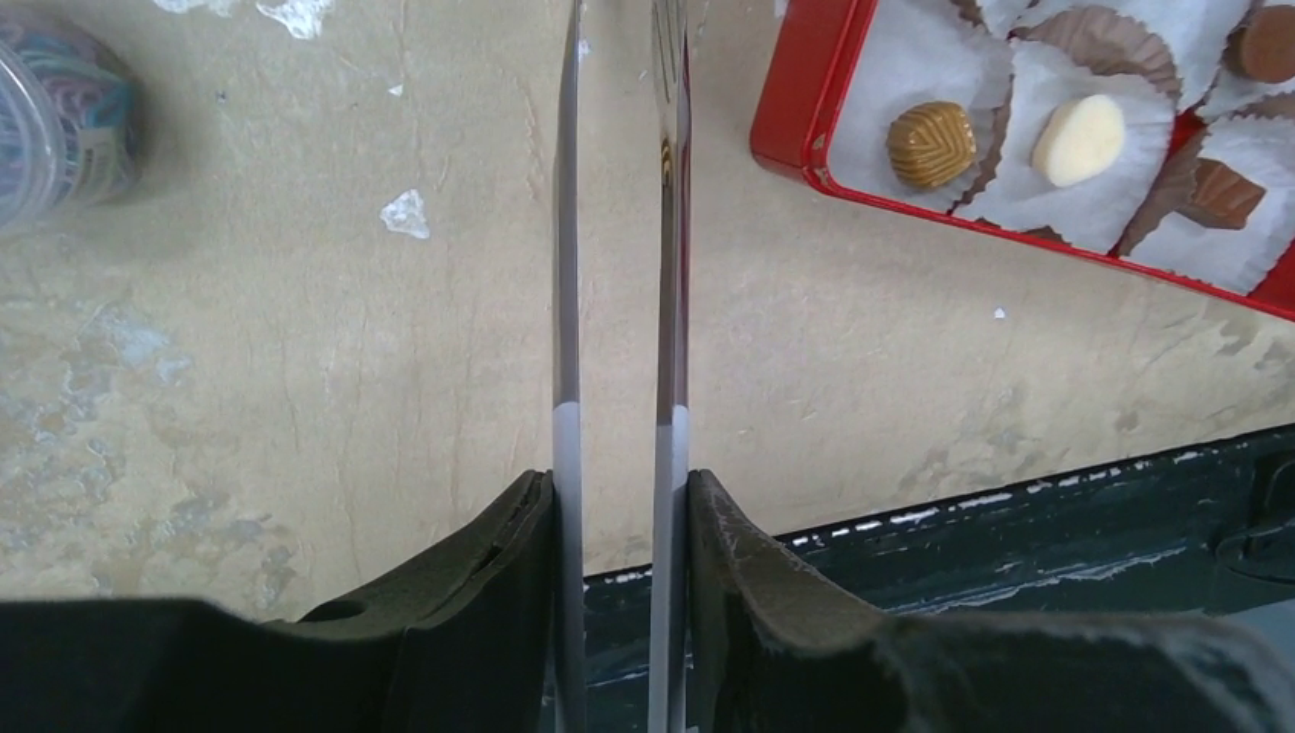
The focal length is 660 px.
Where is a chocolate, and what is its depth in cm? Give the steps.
Location: (932, 138)
Endpoints: (918, 106), (944, 183)
Apparent size = √((944 − 918)² + (183 − 106)²) = 81 px
Real size ≈ 3.0 cm
Depth = focal length × real size / apparent size = 660 × 3.0 / 81 = 24.4 cm
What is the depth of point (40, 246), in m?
0.221
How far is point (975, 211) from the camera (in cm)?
24.9
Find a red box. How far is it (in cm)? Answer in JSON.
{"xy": [807, 52], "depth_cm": 20.5}
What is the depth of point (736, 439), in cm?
29.8
